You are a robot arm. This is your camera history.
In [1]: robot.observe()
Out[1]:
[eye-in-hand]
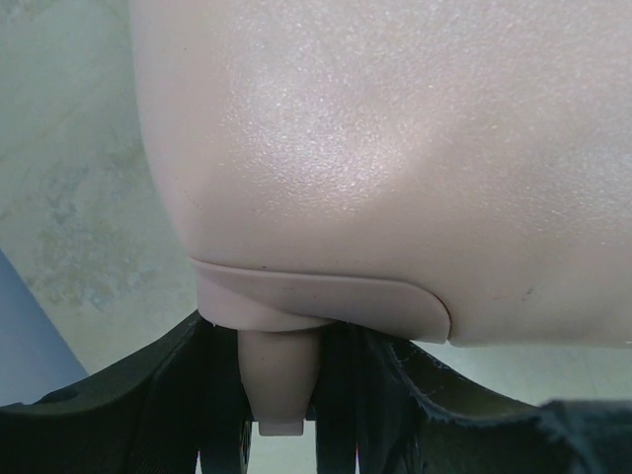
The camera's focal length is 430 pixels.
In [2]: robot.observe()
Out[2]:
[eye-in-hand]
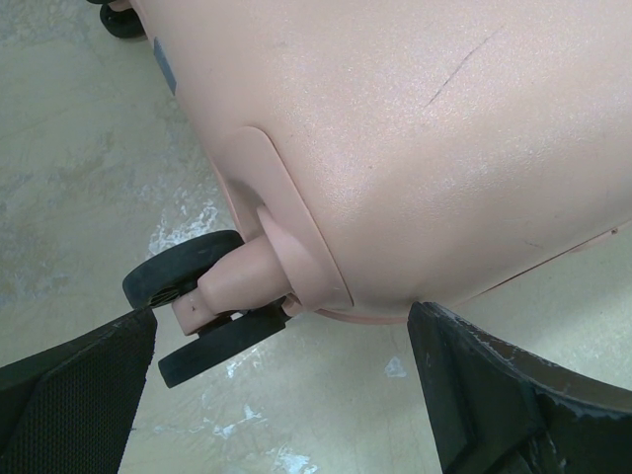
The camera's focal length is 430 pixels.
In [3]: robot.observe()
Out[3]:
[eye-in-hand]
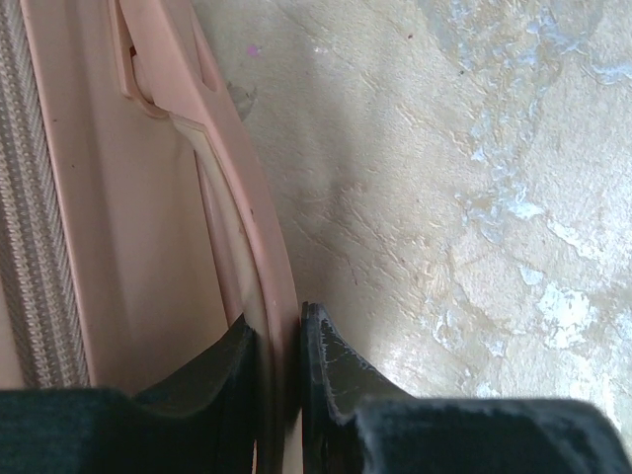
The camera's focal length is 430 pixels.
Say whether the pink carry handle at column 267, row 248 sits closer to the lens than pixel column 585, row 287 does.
Yes
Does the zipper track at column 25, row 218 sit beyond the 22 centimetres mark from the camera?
No
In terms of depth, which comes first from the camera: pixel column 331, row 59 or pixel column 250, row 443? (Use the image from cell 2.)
pixel column 331, row 59
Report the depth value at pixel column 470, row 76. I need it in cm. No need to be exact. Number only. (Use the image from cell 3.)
16
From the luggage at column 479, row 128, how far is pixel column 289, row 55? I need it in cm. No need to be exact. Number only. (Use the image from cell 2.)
7
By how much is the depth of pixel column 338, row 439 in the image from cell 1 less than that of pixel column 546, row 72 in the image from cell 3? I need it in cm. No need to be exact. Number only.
3
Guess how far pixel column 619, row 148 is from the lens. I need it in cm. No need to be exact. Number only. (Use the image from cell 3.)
15
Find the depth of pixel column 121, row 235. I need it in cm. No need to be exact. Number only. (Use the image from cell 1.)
35
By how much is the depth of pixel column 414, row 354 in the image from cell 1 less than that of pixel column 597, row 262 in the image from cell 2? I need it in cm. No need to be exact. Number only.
25
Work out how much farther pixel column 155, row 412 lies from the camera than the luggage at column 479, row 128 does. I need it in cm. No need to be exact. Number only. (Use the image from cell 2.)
21
